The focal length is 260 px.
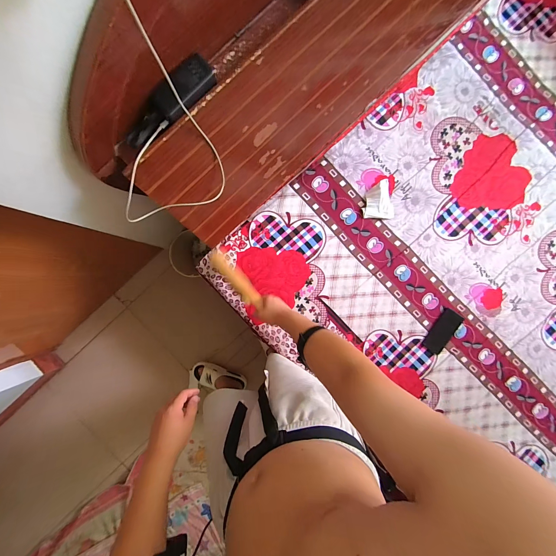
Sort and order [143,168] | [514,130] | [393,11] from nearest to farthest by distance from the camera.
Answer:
[143,168] → [393,11] → [514,130]

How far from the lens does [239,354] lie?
1.40 m

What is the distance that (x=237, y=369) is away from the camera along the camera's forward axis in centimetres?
139.5

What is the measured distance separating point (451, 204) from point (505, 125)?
0.36 metres

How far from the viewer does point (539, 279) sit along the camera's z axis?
96.8cm

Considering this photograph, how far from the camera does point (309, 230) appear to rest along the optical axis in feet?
3.06

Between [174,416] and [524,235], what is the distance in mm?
1277

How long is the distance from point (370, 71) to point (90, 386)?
2006 millimetres

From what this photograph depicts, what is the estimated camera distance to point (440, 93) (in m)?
0.95

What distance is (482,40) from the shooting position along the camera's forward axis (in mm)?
939

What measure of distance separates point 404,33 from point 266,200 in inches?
24.43

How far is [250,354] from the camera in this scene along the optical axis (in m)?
1.39

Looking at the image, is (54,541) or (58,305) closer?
(58,305)

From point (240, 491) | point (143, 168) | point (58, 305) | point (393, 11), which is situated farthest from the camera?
point (58, 305)

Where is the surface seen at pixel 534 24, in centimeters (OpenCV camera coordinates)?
(95.6, -94.5, 95.9)

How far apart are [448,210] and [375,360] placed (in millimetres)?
612

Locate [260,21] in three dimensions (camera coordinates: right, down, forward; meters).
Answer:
(-0.038, -0.539, 0.543)

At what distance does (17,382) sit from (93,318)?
0.37 meters

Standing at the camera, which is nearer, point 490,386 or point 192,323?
point 490,386

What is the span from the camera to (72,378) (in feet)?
4.77

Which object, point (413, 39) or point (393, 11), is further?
point (413, 39)

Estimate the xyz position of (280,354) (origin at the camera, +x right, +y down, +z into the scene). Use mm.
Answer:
(9, 277, 933)

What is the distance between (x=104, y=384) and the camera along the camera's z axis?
1.53 meters
